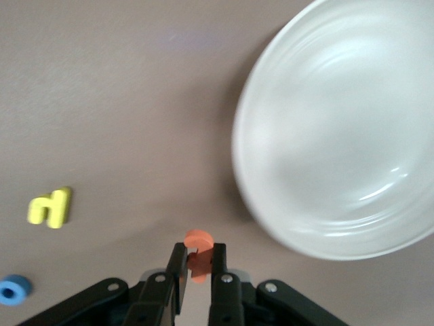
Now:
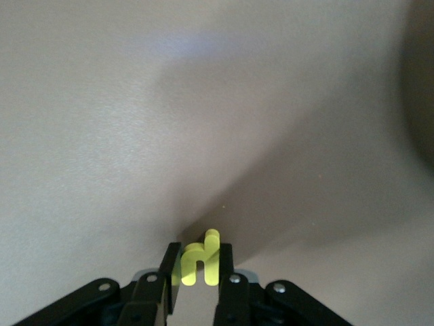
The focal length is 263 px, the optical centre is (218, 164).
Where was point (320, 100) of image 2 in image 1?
[160, 118]
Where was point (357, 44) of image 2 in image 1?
[194, 89]
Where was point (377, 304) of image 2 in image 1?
hidden
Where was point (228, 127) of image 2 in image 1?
[89, 113]
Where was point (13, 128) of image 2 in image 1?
out of view
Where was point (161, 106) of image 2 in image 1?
[39, 79]
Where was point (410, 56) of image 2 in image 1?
[226, 110]
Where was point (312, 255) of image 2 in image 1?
[131, 226]
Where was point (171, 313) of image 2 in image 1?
on the gripper
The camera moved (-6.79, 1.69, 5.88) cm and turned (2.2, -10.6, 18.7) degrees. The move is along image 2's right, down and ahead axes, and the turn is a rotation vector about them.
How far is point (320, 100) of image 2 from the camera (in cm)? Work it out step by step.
Same point in image 1: (160, 118)
Lens distortion: small
With the camera's turn undone = (160, 118) rotated by (-2.2, 10.6, -18.7) degrees = (199, 142)
Shift in x = 199 - 320 = -121 px
Pixels from centre = 199 - 218 = -19 px
Depth = (focal length * move right - pixels from centre * move ahead) / shift = (263 * (-6.79) - (-19) * 5.88) / (-121) = (-1785.77 - (-111.72)) / (-121) = -1674.05 / (-121) = 13.8 cm
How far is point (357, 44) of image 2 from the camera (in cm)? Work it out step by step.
Same point in image 1: (194, 89)
Lens distortion: small
With the camera's turn undone = (194, 89) rotated by (-2.2, 10.6, -18.7) degrees = (221, 104)
Shift in x = 221 - 357 = -136 px
Pixels from centre = 221 - 218 = 3 px
Depth = (focal length * move right - pixels from centre * move ahead) / shift = (263 * (-6.79) - 3 * 5.88) / (-136) = (-1785.77 - 17.64) / (-136) = -1803.41 / (-136) = 13.3 cm
